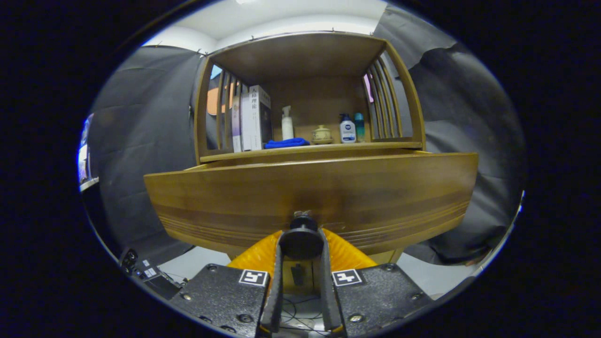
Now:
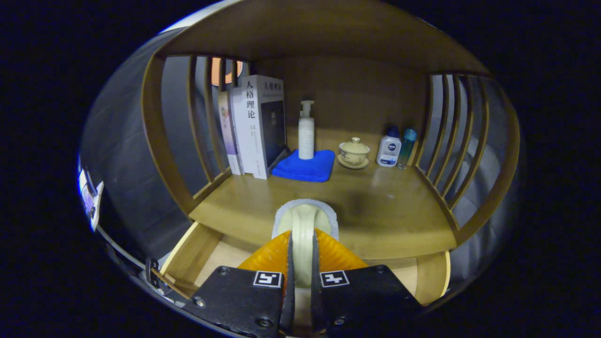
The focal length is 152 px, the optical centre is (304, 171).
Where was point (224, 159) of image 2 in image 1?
[230, 141]
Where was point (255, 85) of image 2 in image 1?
[257, 90]
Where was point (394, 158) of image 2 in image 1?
[353, 135]
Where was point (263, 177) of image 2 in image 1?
[258, 148]
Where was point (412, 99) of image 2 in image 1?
[355, 96]
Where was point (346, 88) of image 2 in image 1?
[309, 97]
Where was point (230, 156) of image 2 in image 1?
[235, 137]
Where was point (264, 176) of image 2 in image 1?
[259, 147]
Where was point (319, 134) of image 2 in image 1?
[296, 129]
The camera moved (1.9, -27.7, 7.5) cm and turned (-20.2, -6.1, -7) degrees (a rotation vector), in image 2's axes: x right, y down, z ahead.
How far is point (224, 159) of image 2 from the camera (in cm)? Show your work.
Match in image 1: (230, 141)
Lens distortion: too large to triangulate
Estimated depth ≈ 34.0 cm
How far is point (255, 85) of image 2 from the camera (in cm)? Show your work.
Match in image 1: (257, 90)
Lens distortion: too large to triangulate
Estimated depth ≈ 23.3 cm
